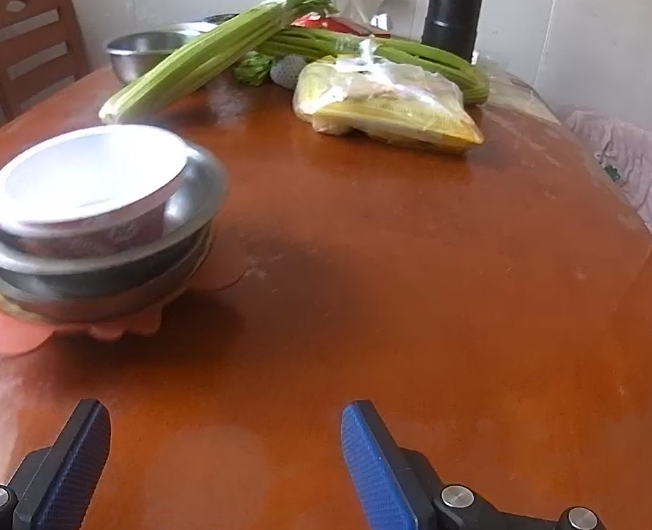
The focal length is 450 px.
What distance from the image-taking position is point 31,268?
0.17 metres

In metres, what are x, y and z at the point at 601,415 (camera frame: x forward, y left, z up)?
(0.246, -0.188, -0.092)

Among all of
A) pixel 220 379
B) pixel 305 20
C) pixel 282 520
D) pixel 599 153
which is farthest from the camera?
pixel 599 153

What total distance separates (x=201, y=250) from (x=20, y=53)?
108.8 cm

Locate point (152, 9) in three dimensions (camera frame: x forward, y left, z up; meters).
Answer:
(1.072, 0.452, 0.742)

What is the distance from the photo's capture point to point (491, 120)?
25.67 inches

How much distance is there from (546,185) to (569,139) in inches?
10.92

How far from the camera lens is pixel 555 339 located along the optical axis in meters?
0.29

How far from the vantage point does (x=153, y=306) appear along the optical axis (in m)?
0.22

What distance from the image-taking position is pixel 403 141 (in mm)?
489

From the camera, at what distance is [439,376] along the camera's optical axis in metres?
0.25

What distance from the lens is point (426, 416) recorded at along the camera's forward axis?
0.23 metres

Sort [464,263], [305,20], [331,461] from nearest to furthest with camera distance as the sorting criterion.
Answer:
[331,461] → [464,263] → [305,20]

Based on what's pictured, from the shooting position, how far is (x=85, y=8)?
1.05 m

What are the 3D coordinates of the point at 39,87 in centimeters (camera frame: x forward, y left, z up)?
(97.1, 74.3, 50.2)

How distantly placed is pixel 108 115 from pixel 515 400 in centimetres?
44.5

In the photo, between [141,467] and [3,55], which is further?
[3,55]

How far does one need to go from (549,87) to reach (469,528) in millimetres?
1390

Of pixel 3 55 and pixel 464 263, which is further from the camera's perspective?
pixel 3 55

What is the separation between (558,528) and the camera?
73mm

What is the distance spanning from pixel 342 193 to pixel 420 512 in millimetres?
334

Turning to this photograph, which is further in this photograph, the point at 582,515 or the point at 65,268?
the point at 65,268

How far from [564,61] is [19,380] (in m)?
1.43
